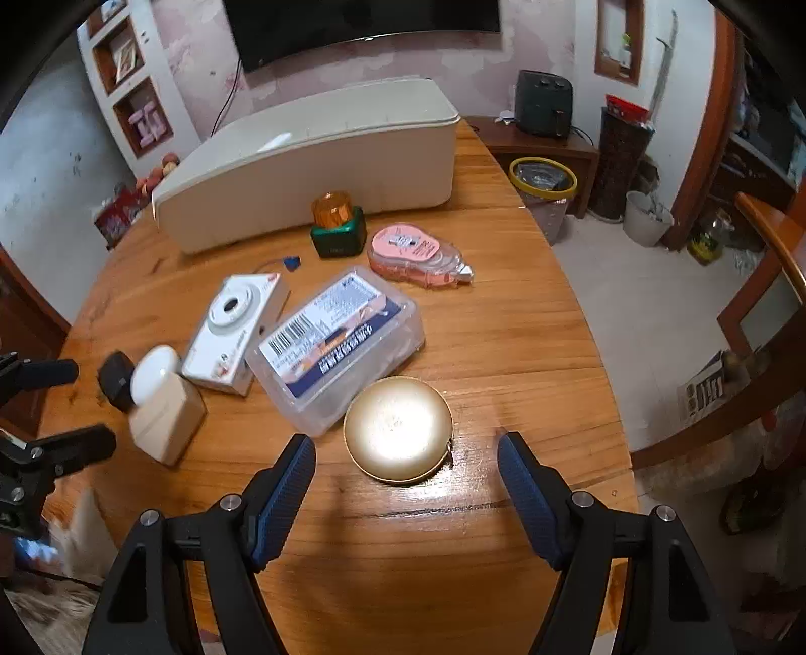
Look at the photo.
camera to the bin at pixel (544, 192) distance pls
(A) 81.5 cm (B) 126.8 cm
(A) 81.5 cm
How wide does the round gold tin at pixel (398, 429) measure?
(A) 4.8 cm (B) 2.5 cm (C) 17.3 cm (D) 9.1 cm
(A) 4.8 cm
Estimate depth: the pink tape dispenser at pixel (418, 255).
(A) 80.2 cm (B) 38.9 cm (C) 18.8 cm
(C) 18.8 cm
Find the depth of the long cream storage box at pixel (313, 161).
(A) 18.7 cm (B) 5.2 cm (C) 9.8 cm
(A) 18.7 cm
